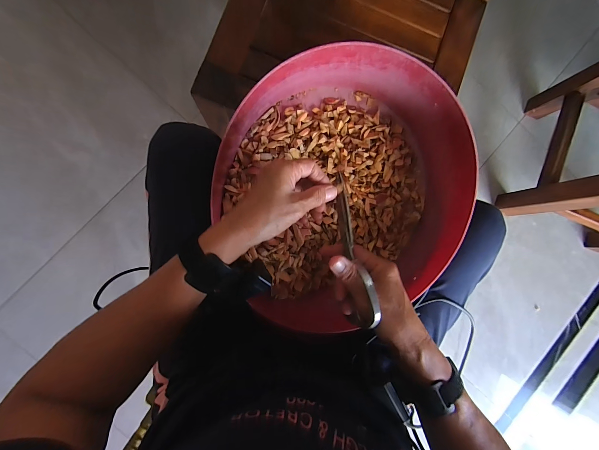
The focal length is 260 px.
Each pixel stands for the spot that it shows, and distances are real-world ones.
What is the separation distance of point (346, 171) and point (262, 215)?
219 mm

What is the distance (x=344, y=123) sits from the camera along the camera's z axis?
1.370 ft

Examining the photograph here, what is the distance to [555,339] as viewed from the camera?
91.7 cm

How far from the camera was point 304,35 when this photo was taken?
442 millimetres

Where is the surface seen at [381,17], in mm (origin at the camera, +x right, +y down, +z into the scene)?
(145, -368, 466)

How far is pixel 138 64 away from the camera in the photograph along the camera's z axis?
80.4cm

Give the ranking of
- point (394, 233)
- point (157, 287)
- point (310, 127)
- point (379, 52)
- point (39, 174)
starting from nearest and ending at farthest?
point (157, 287) → point (379, 52) → point (310, 127) → point (394, 233) → point (39, 174)

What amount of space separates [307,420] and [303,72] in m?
0.380

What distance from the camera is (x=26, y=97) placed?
0.763 meters

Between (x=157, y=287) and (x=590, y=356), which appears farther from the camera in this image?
(x=590, y=356)

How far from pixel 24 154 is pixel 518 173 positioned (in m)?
1.588

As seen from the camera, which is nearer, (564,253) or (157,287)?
(157,287)

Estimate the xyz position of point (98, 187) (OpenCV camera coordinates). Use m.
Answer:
(-0.595, -0.111, 0.777)

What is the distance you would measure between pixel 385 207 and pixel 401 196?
3.2 cm

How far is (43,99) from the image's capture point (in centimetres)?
77.0

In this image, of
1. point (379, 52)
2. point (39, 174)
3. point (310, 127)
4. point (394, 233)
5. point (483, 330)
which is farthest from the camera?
point (483, 330)

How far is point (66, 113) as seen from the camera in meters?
0.781

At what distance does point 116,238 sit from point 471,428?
901 mm

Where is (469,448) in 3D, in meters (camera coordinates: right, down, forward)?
(0.176, 0.231, 0.273)

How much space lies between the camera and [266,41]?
0.436 m

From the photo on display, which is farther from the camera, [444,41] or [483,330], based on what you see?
[483,330]

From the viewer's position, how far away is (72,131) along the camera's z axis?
78.2cm

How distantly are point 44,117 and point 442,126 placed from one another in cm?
104.6
